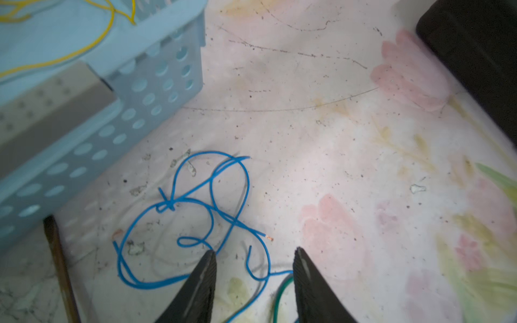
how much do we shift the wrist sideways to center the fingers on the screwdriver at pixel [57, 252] 12.8 centimeters to the left
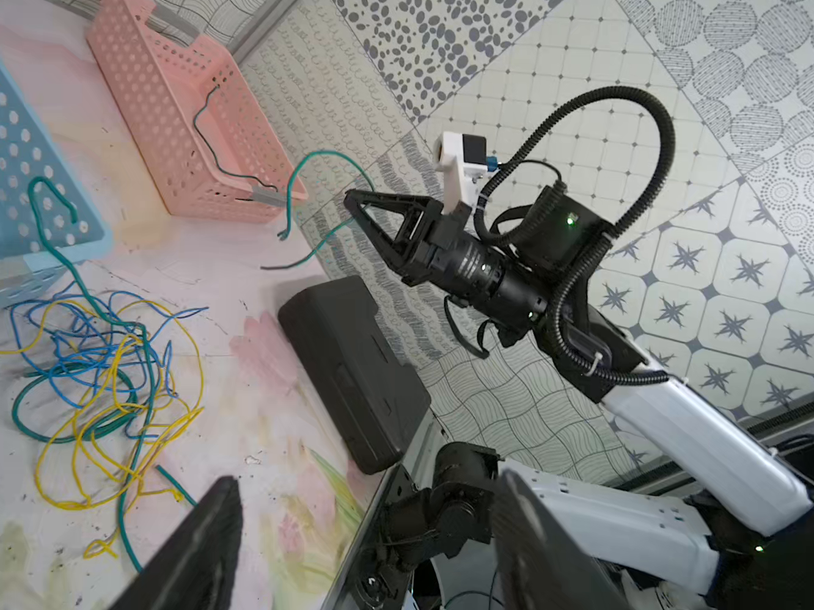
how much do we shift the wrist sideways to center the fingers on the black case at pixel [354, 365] 1.6 centimeters to the left
